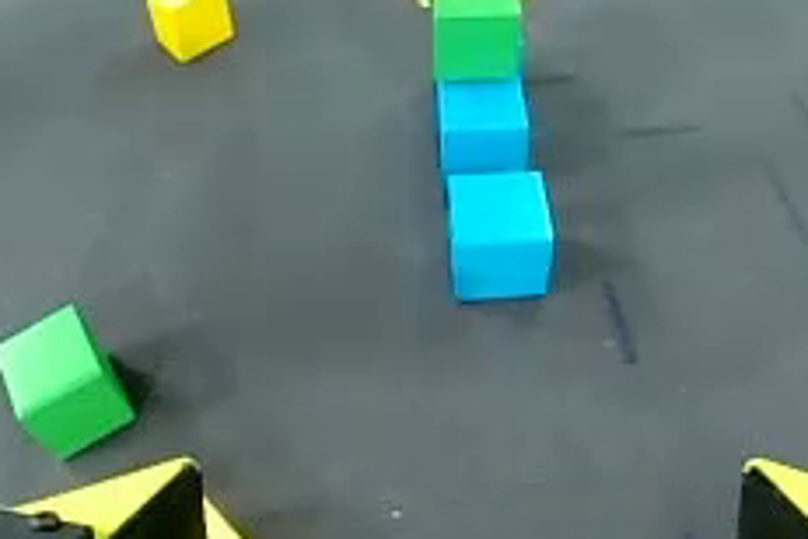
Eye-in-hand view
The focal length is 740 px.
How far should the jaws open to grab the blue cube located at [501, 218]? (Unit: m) Looks like 0.030 m.
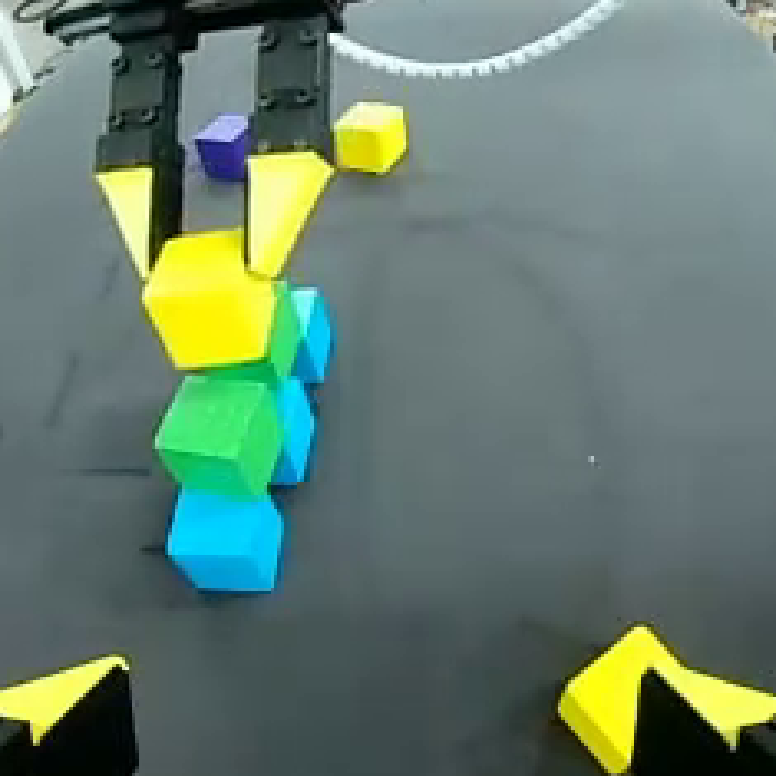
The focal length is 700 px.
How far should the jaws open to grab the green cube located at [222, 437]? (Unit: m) Looks like 0.040 m.
